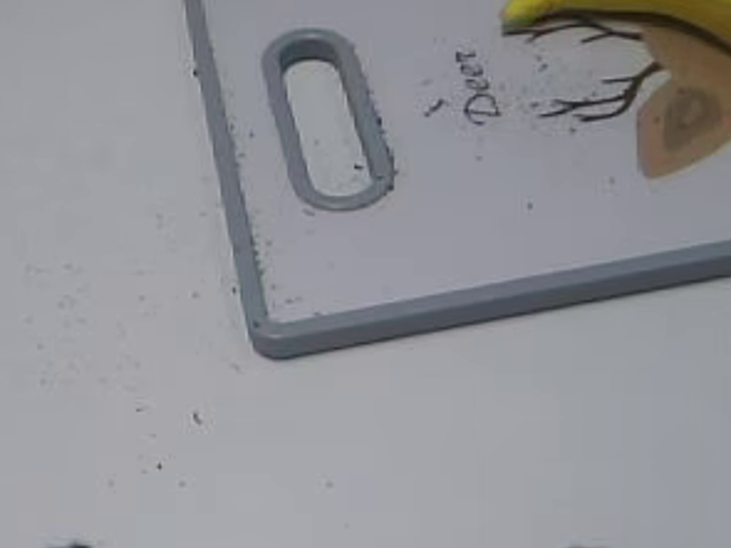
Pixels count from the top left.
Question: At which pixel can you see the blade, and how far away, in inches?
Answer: Can't see any blade.

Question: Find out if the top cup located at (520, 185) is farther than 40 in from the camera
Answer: Not visible.

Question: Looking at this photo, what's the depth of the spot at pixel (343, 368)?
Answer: 16.8 in.

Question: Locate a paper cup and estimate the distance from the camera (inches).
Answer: Not in the image.

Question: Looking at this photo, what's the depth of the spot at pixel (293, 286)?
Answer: 17.4 in.

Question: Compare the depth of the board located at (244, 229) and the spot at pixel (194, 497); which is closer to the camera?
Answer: The spot at pixel (194, 497).

